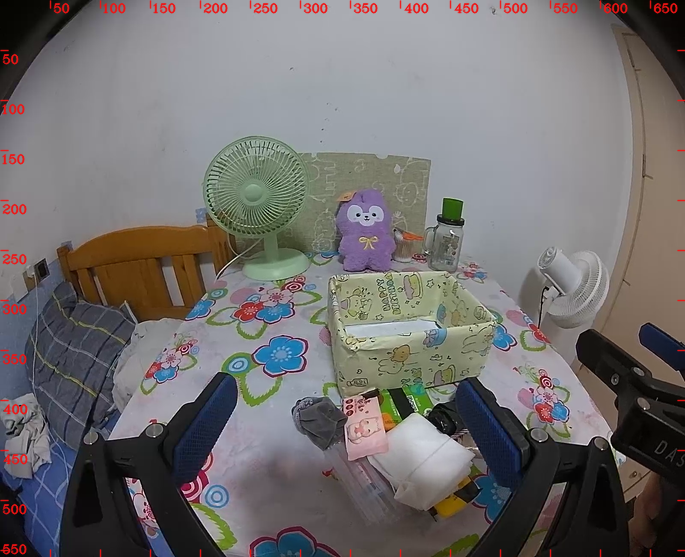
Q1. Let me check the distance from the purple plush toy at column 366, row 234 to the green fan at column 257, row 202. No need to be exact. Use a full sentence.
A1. The vector from the purple plush toy at column 366, row 234 to the green fan at column 257, row 202 has a length of 27 centimeters.

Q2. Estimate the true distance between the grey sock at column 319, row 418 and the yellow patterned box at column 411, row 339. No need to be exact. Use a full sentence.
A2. From the grey sock at column 319, row 418 to the yellow patterned box at column 411, row 339 it is 12 centimeters.

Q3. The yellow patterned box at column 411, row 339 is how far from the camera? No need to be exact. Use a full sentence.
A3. Relative to the camera, the yellow patterned box at column 411, row 339 sits at a depth of 27 centimeters.

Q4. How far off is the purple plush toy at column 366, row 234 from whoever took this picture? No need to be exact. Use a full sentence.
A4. The purple plush toy at column 366, row 234 is at a depth of 62 centimeters.

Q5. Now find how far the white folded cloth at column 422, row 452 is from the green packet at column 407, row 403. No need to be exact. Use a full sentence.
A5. Measured in 3D, the distance from the green packet at column 407, row 403 to the white folded cloth at column 422, row 452 is 8 centimeters.

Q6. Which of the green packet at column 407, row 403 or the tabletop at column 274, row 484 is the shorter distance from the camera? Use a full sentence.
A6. Between the green packet at column 407, row 403 and the tabletop at column 274, row 484, the lens is nearest to the tabletop.

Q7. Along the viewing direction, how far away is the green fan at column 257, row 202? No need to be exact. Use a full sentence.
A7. Along the camera's viewing axis, the green fan at column 257, row 202 is 47 centimeters out.

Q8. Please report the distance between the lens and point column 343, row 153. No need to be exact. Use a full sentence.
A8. Measured from the camera, point column 343, row 153 is 63 centimeters away.

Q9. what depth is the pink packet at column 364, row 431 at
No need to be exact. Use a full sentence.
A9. The pink packet at column 364, row 431 appears at a camera distance of 23 centimeters.

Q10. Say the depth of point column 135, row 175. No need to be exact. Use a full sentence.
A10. Seen from the camera, point column 135, row 175 lies at a depth of 58 centimeters.

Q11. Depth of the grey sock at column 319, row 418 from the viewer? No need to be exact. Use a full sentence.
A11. The grey sock at column 319, row 418 appears at a camera distance of 24 centimeters.

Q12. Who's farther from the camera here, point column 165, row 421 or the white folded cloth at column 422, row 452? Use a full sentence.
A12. In terms of distance to the camera, between point column 165, row 421 and the white folded cloth at column 422, row 452 the larger belongs to point column 165, row 421.

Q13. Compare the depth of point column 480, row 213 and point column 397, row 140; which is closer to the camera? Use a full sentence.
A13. Of point column 397, row 140 and point column 480, row 213, the one nearer the lens is point column 397, row 140.

